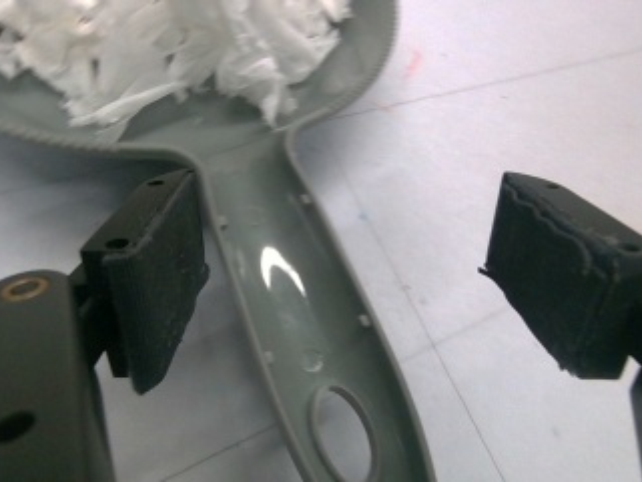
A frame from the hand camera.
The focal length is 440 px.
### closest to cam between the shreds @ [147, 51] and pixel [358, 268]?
shreds @ [147, 51]

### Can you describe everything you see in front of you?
A grey-green plastic scoop with a hole near the end of its handle lies on a white surface marked with thin lines. Its wide part, at the top left, holds a heap of crumpled white shreds. My two black gripper fingers are on either side of the handle.

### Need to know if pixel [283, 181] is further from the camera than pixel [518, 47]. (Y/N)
N

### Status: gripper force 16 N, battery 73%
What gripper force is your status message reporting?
The reported gripper force is 16 N.

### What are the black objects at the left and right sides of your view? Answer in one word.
Fingers

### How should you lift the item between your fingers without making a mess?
Grip the handle firmly and lift it slowly, keeping it level so the loose white pieces don't spill.

